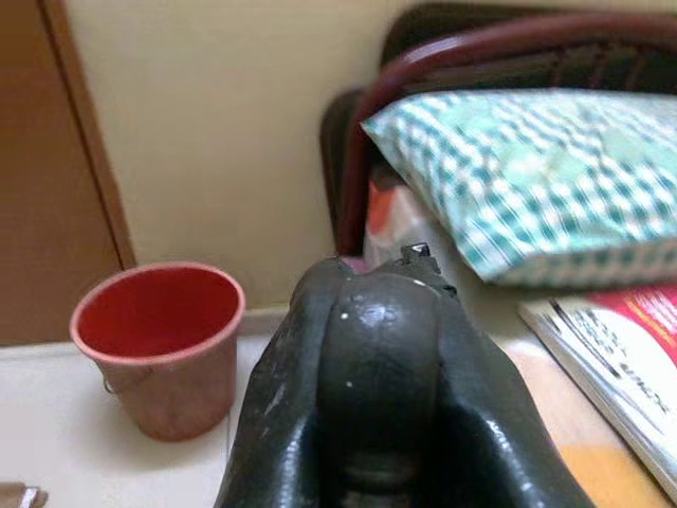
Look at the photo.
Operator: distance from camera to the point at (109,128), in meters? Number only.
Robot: 0.811
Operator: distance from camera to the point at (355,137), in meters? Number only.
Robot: 0.753
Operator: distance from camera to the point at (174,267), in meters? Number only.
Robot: 0.920
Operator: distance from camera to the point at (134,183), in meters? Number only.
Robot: 0.871
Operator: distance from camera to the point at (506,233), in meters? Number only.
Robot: 0.411
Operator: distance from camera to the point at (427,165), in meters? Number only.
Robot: 0.545
